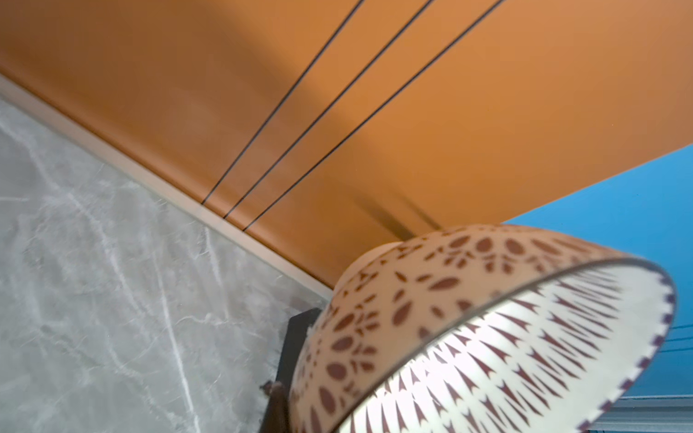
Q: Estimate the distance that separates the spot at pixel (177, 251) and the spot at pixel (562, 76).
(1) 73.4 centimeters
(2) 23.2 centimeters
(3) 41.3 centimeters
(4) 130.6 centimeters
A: (3) 41.3 centimeters
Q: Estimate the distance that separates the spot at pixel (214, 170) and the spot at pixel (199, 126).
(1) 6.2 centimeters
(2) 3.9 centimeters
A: (1) 6.2 centimeters
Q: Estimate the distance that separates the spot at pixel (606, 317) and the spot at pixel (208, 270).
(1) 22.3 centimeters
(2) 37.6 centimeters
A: (2) 37.6 centimeters
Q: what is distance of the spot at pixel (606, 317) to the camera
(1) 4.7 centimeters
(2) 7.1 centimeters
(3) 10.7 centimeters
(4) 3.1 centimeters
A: (3) 10.7 centimeters
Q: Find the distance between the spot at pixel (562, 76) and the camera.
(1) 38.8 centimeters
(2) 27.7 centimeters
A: (2) 27.7 centimeters
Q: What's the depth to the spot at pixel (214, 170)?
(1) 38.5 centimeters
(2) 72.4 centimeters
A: (1) 38.5 centimeters
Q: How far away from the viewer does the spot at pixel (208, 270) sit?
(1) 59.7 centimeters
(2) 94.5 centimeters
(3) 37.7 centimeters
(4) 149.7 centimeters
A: (3) 37.7 centimeters
